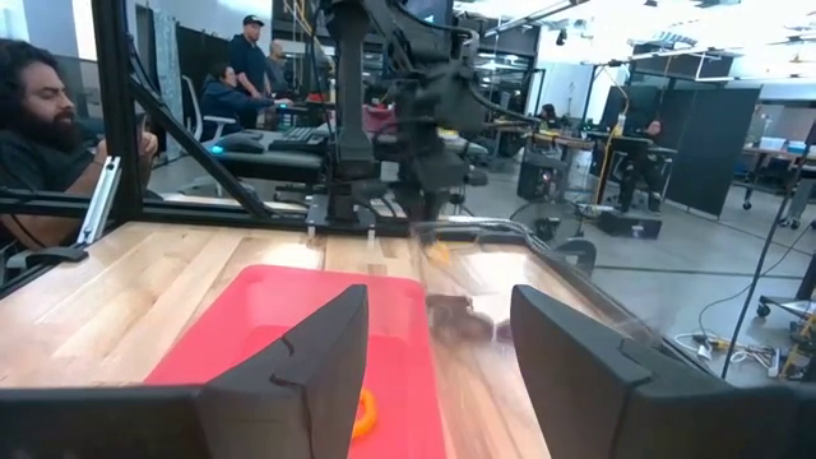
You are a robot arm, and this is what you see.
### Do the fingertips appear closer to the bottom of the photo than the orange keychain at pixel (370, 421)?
No.

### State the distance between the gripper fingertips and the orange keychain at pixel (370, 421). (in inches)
Looks like 10.3 inches.

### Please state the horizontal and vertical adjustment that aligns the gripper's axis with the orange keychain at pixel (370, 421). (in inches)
It's 1.5 inches left and 8.0 inches down in the gripper's frame.

